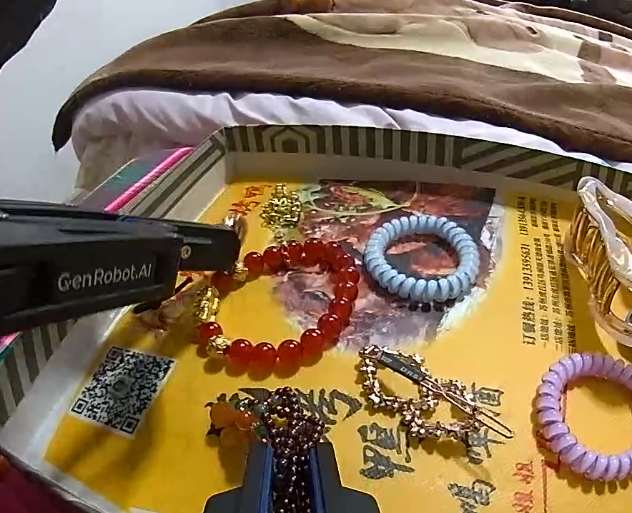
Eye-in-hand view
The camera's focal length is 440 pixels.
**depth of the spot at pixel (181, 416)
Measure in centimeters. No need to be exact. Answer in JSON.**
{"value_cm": 15}

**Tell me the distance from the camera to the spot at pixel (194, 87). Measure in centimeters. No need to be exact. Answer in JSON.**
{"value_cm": 56}

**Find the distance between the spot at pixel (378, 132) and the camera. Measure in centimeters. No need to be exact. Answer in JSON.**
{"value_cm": 25}

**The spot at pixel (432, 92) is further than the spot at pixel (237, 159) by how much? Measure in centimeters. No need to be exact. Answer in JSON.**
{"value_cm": 20}

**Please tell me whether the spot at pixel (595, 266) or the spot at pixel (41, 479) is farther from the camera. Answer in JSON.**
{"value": "spot at pixel (595, 266)"}

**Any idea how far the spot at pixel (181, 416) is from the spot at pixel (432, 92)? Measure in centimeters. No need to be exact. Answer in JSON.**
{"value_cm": 47}

